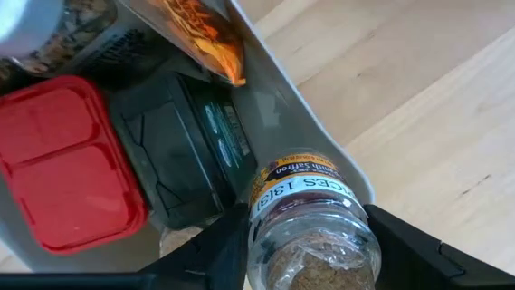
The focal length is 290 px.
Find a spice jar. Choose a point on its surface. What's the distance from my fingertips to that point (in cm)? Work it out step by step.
Where the fingertips would meet: at (304, 217), depth ~ 11.0 cm
Spice jar: at (314, 247), depth ~ 7.6 cm
Ahead = object depth - fingertip depth = 7.6 - 11.0 = -3.4 cm
Right of the fingertips ~ -0.1 cm
Down from the fingertips ~ 0.2 cm
Straight-line distance = sqrt(ahead**2 + right**2 + down**2) = sqrt((-3.4)**2 + (-0.1)**2 + 0.2**2) = 3.4 cm
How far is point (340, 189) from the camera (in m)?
0.094
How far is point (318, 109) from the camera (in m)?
0.189
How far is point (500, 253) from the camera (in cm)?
20.6
